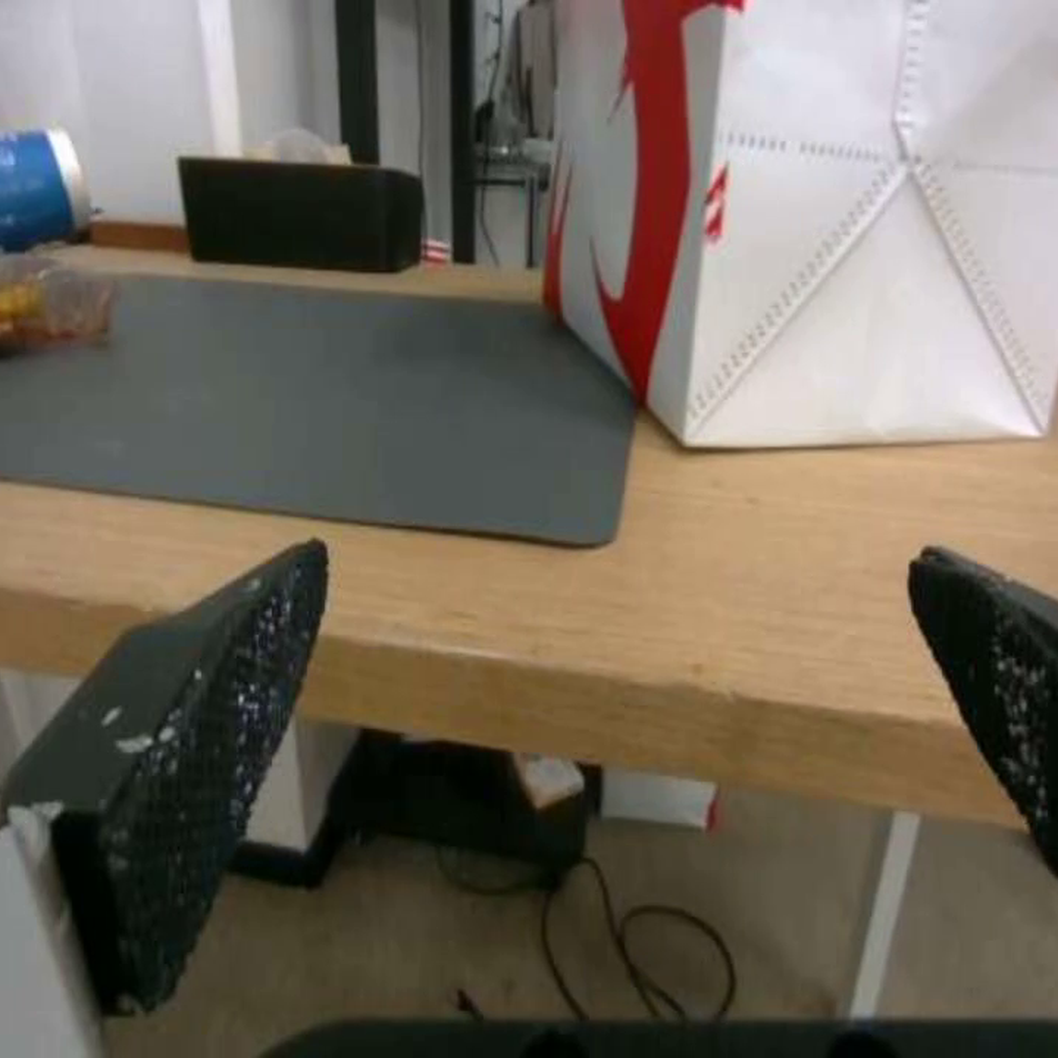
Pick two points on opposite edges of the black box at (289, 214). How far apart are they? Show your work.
Actual size ≈ 24.0 cm
Edges: (186, 209), (420, 221)
Apparent size = √((420 - 186)² + (221 - 209)²) = 234 px
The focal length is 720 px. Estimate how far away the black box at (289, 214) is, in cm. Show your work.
Distance = focal length · actual size / apparent size = 720 · 24.0 / 234 = 73.8 cm
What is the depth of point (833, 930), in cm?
117.8
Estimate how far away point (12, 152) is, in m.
0.520
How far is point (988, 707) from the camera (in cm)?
10.0
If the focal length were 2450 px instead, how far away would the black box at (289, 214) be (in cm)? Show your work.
Distance = focal length · actual size / apparent size = 2450 · 24.0 / 234 = 251.3 cm
